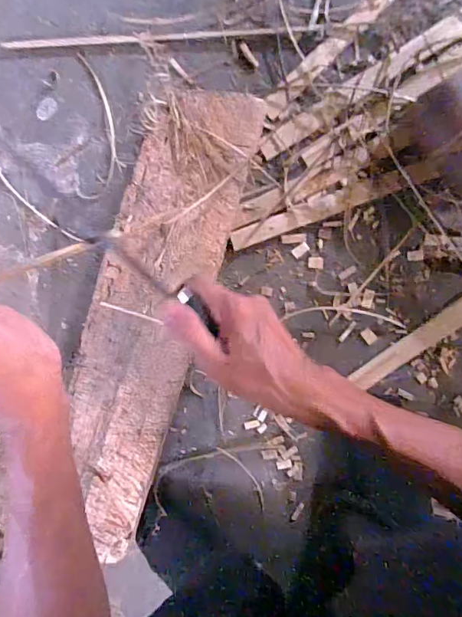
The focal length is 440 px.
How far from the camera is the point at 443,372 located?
0.500m

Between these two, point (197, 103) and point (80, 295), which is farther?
point (80, 295)

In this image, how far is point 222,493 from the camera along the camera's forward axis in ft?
1.724

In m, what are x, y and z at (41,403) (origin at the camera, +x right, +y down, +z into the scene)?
(-0.109, 0.055, 0.249)

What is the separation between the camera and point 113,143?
0.503 m

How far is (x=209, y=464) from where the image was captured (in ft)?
1.724

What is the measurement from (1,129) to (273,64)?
0.328 meters

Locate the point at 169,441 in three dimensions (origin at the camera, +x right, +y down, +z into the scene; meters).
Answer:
(-0.073, 0.158, 0.521)

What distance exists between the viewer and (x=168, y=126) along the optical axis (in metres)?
0.469

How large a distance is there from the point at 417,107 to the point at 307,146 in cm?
11.6

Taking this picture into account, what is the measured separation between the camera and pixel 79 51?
498 mm

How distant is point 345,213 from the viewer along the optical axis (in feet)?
1.615

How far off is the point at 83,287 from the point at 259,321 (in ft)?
0.914

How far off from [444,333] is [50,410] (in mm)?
423

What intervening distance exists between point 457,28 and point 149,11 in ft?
1.127

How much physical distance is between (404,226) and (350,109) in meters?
0.144

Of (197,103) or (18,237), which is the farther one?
(18,237)

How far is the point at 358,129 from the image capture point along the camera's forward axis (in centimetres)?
48.7

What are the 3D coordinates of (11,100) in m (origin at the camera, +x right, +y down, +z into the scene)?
(-0.262, -0.248, 0.513)

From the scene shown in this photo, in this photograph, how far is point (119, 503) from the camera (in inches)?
18.71
